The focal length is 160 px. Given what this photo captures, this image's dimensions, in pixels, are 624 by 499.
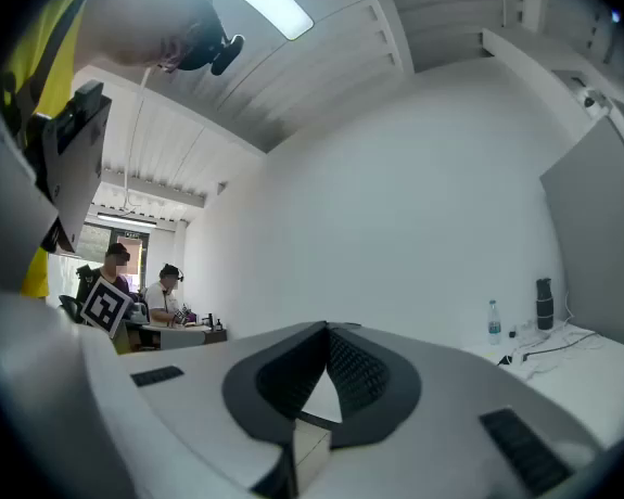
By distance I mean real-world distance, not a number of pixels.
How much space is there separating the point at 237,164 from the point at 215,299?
6.313 feet

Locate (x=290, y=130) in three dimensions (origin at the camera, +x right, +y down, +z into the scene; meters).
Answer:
(-0.276, -1.383, 1.649)

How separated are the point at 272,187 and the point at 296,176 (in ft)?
1.024

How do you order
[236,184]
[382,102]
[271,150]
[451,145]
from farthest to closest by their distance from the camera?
[236,184] → [271,150] → [382,102] → [451,145]

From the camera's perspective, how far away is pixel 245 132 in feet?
5.084

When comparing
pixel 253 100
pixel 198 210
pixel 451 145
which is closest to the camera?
pixel 451 145

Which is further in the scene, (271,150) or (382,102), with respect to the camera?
(271,150)

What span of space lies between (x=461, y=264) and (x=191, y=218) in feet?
14.661

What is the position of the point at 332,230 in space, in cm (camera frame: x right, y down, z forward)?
(13.9, -12.9, 109.6)

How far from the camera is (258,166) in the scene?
5.860ft

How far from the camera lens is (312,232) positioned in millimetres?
1197

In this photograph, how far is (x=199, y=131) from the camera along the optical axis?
58.88 inches

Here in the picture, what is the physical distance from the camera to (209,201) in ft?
8.575

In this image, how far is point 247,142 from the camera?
5.145ft

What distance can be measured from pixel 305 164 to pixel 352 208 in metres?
0.655

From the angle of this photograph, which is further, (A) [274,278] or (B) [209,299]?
(B) [209,299]

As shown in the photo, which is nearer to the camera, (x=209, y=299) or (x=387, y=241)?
(x=387, y=241)

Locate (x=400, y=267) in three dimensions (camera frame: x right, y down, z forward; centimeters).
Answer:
(48.3, 10.2, 81.5)

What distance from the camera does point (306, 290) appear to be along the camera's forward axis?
116.4cm

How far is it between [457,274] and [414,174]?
24.44 inches

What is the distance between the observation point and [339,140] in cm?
115.3

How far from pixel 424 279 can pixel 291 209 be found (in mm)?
1097

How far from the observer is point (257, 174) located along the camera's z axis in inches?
69.70
